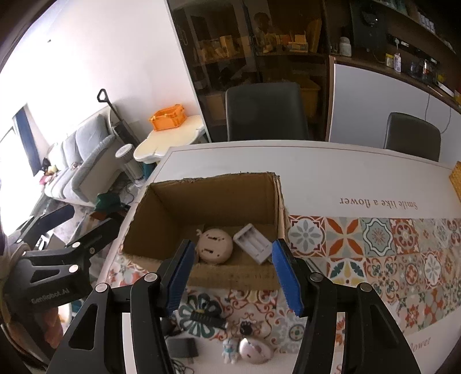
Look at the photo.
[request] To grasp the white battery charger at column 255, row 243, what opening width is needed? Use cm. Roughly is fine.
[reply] 5 cm
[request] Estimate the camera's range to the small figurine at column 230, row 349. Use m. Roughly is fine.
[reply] 0.22 m
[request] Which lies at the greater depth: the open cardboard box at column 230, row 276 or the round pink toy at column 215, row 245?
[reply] The round pink toy
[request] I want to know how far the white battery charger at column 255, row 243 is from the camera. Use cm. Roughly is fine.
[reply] 34 cm
